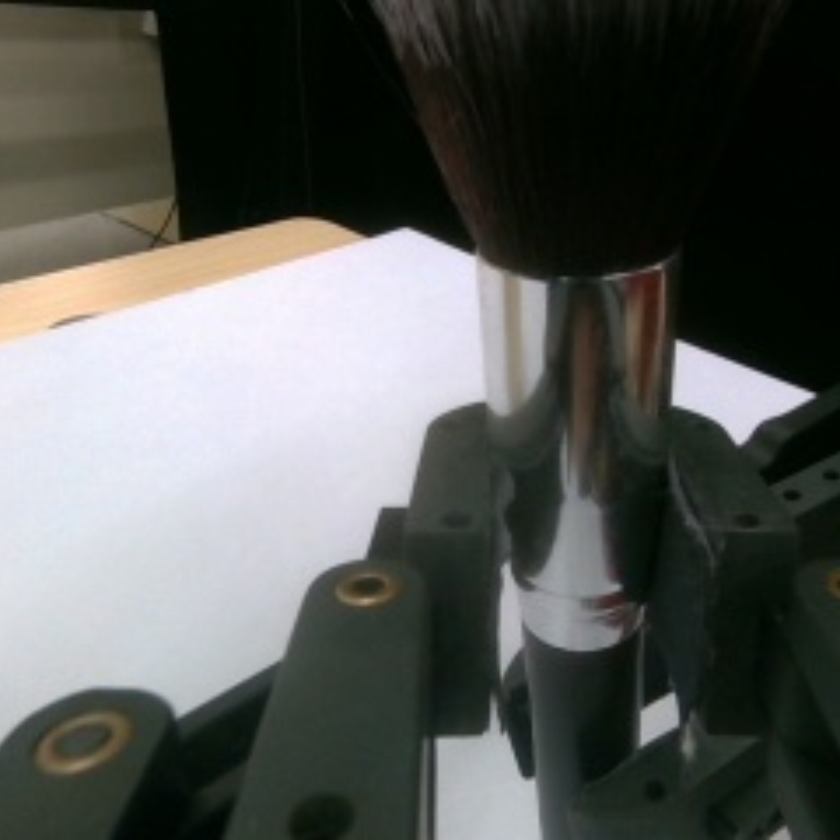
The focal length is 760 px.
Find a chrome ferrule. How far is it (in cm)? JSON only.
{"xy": [575, 330], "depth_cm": 7.4}
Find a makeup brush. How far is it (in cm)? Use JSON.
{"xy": [575, 96], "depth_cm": 5.9}
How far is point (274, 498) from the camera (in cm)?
30.5
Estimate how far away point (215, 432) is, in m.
0.334
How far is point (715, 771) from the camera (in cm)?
10.5
